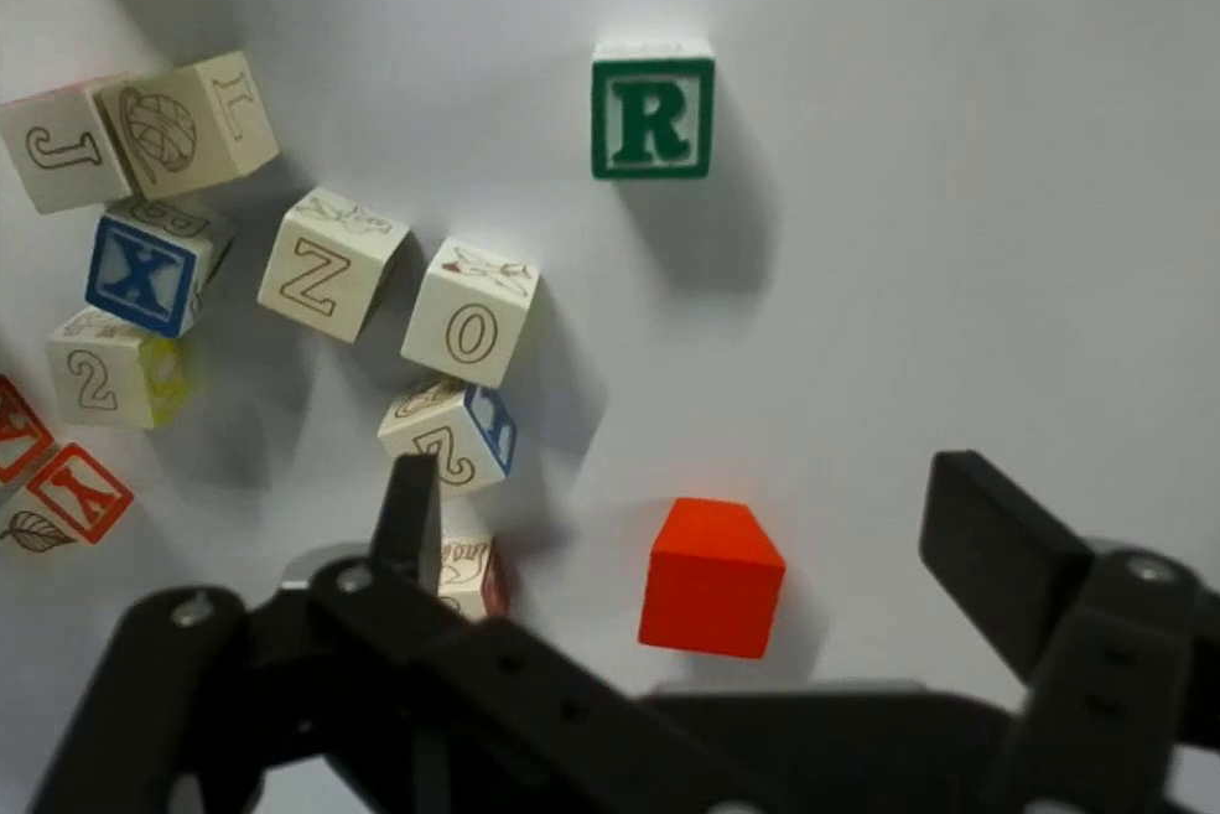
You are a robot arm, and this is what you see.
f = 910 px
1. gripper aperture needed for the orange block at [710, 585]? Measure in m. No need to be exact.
Best guess: 0.04 metres.
